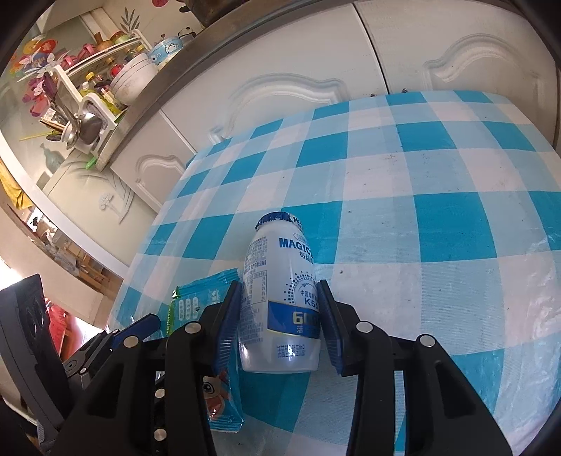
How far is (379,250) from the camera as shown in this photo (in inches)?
5.07

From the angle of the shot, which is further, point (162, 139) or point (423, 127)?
point (162, 139)

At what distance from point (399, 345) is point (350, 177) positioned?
14.4 centimetres

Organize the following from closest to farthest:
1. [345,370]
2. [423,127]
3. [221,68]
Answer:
[345,370] < [423,127] < [221,68]

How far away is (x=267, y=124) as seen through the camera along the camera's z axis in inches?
13.68

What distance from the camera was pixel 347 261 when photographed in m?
0.14

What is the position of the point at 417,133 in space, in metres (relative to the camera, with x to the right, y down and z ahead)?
(0.139, -0.102, 0.173)

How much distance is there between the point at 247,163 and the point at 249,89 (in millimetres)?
145

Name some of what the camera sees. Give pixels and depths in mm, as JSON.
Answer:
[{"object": "white plastic drink bottle", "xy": [280, 280], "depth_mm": 103}, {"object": "blue-and-white checked tablecloth", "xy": [438, 217], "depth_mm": 119}]

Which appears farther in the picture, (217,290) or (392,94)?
(392,94)

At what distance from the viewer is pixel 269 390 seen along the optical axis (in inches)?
4.12

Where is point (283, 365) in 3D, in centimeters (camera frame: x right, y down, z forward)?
(0.0, 6.2, 8.6)

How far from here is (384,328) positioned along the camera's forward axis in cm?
10.0

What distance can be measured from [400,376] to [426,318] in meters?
0.03

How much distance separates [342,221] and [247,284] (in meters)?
0.09

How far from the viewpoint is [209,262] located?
7.76 inches

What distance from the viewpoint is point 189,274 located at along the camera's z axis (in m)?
0.20

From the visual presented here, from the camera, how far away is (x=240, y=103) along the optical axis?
328 mm
